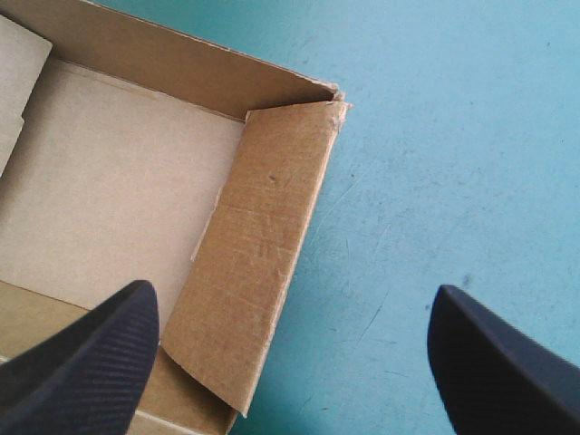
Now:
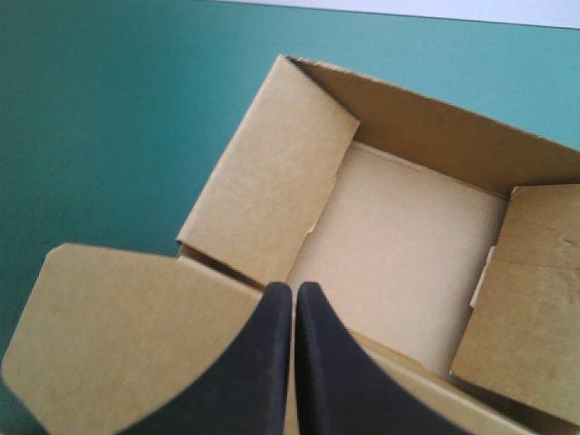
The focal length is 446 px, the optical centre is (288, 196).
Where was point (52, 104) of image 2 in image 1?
out of view
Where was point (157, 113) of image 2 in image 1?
out of view
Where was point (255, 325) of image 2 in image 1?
on the gripper
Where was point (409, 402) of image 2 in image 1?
on the gripper
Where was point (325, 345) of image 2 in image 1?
on the gripper
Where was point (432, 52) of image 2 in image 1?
out of view
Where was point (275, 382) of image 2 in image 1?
on the gripper
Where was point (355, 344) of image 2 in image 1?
on the gripper
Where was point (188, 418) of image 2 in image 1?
on the gripper
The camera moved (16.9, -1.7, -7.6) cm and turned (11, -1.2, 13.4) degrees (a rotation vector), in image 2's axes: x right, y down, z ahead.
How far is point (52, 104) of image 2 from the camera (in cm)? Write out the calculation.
Same point in image 1: out of view, so can't triangulate
Estimated depth ≈ 49.9 cm
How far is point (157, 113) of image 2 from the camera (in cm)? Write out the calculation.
Same point in image 1: out of view, so can't triangulate
Estimated depth ≈ 48.8 cm
